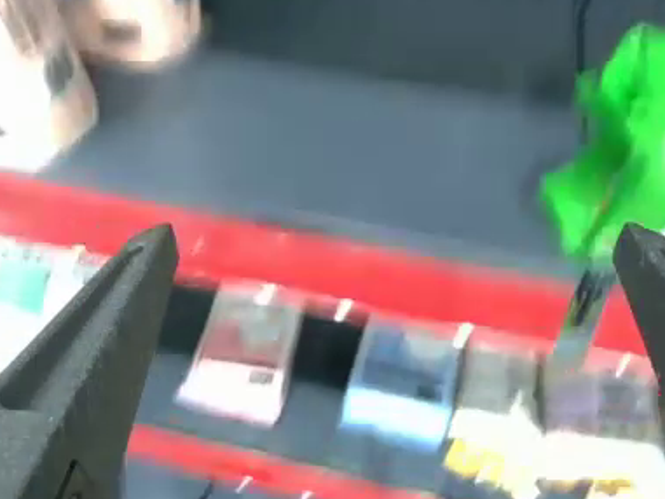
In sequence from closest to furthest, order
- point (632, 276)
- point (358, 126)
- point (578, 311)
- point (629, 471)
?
point (632, 276), point (578, 311), point (358, 126), point (629, 471)

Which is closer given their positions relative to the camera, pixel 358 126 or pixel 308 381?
pixel 358 126

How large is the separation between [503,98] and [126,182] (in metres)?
0.244

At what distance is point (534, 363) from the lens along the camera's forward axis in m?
0.671

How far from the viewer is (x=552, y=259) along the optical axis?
0.964 ft

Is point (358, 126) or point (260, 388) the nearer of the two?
point (358, 126)

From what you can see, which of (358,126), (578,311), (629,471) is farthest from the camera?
(629,471)

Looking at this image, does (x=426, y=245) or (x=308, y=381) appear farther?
(x=308, y=381)

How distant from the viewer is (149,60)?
0.399 metres

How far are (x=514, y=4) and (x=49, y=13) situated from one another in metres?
0.339

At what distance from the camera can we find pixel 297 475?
2.118 feet

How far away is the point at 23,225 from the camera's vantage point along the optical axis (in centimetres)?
34.7

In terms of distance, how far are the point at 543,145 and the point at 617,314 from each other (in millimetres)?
118

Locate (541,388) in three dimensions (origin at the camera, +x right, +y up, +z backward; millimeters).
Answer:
(244, -161, -658)

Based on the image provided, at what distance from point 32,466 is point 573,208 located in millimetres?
284

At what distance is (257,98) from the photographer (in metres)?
0.378

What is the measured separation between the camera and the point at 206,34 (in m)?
0.425

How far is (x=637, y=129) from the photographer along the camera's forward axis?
227 mm

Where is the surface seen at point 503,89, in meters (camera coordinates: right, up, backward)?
(0.117, 0.108, -0.390)

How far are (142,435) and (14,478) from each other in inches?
25.79

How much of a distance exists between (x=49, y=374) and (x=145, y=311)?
2.7 cm

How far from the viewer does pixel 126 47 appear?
1.282 ft

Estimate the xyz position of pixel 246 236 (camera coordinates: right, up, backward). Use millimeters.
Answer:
(-45, 7, -313)
